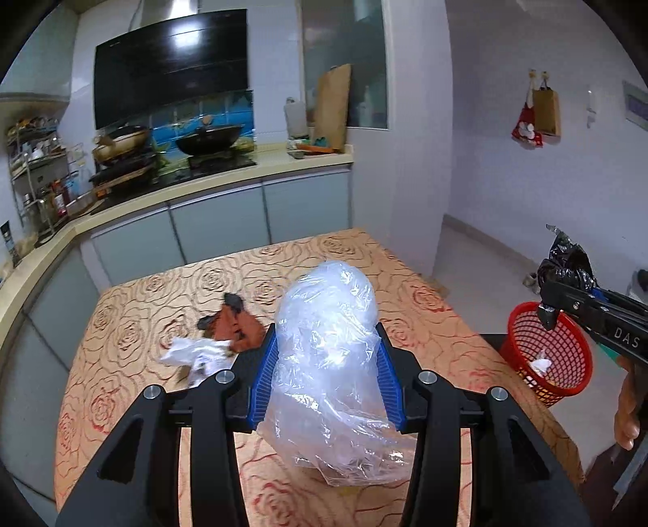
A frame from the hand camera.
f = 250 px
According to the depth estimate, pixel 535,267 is 142.7 centimeters from the camera.
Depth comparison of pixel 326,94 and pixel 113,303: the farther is pixel 326,94.
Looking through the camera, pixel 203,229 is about 84.3 centimeters away.
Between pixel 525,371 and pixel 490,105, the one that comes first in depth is pixel 525,371.
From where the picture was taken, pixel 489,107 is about 132.3 centimeters away.
